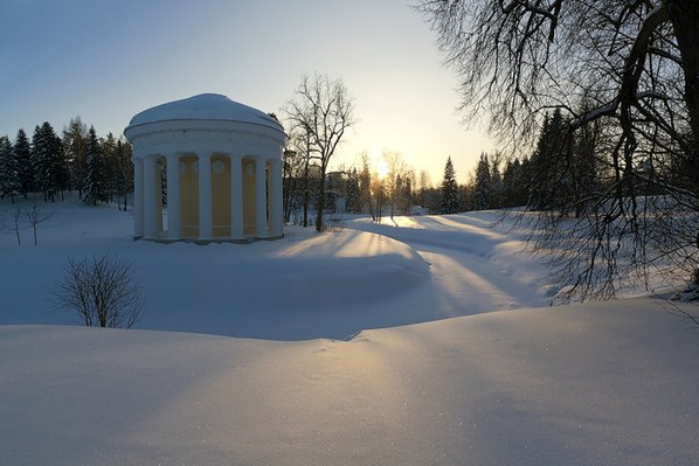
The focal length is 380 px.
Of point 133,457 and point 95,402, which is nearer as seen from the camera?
point 133,457

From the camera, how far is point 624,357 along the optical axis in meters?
3.74

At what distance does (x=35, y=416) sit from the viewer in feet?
8.38

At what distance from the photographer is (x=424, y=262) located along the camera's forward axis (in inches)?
799

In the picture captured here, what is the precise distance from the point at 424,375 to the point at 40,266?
47.8 ft

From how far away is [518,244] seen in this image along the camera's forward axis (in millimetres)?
25435

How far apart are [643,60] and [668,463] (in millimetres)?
6613

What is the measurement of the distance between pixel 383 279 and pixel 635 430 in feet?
38.3

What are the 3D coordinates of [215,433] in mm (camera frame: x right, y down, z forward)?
(-844, 1268, 2418)

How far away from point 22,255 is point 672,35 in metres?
20.0

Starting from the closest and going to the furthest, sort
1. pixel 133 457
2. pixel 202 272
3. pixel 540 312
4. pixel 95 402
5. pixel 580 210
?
pixel 133 457
pixel 95 402
pixel 540 312
pixel 580 210
pixel 202 272

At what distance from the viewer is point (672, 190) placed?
20.1ft

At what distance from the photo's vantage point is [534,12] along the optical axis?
7330 millimetres

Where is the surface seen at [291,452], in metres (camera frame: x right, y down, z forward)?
(-0.34, 1.29, 2.25)

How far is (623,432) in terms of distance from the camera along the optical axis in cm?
244

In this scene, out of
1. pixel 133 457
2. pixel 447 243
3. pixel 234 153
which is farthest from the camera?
pixel 447 243

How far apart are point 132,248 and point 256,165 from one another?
694cm

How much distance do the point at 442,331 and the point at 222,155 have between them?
16020 mm

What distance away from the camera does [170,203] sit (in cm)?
1731

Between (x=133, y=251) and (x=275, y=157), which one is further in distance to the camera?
(x=275, y=157)

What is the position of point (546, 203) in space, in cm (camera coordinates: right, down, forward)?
(416, -62, 809)

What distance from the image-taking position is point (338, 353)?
14.2 ft

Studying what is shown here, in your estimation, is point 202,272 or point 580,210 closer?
point 580,210
